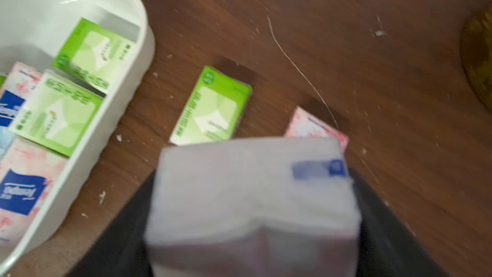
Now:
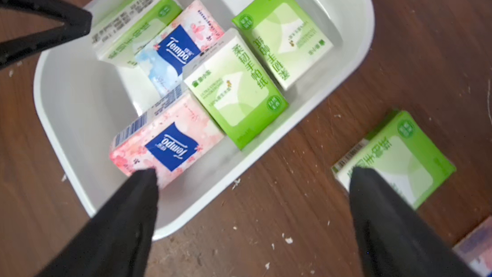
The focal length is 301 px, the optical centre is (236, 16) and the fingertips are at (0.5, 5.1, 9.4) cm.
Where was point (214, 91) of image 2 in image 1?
[41, 125]
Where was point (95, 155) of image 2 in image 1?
out of view
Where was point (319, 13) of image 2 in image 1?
[130, 26]
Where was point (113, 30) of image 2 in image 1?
out of view
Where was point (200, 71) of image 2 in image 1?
[21, 114]
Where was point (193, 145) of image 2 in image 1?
[41, 181]
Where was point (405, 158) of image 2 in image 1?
[213, 99]
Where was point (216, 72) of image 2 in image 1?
[36, 109]
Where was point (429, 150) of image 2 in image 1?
[228, 84]
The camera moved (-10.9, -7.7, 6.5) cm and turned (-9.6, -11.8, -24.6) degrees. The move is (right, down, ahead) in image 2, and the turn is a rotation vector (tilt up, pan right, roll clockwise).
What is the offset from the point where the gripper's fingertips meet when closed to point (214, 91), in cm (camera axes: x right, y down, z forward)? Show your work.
Match in image 1: (41, 125)
Lens distortion: small
With the camera's turn undone = (41, 125) rotated by (9.6, 11.8, 24.6) degrees = (108, -2)
Shift in x = 108 - 214 = -106 px
Pixels from centre = 108 - 236 = -128 px
Depth = (focal length * move right - pixels from centre * move ahead) / shift = (301 * (-10.9) - (-128) * 6.5) / (-106) = (-3280.9 - (-832)) / (-106) = -2448.9 / (-106) = 23.1 cm
Right of the camera ≈ -1.6 cm
Down from the camera ≈ 5.3 cm
Offset = (right, down, depth) - fingertips = (-1.6, 5.3, 23.1) - (0.5, 5.1, 9.4) = (-2.1, 0.2, 13.7) cm
If I closed now, would that point be between the fingertips? no
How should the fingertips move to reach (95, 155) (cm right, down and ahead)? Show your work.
Match in image 1: out of view, so can't triangulate
Depth by eye ≈ 24.7 cm
Right of the camera ≈ -11.7 cm
Down from the camera ≈ 10.7 cm
Offset = (right, down, depth) - fingertips = (-11.7, 10.7, 24.7) - (0.5, 5.1, 9.4) = (-12.2, 5.6, 15.3) cm
If I closed now, would that point be between the fingertips? no
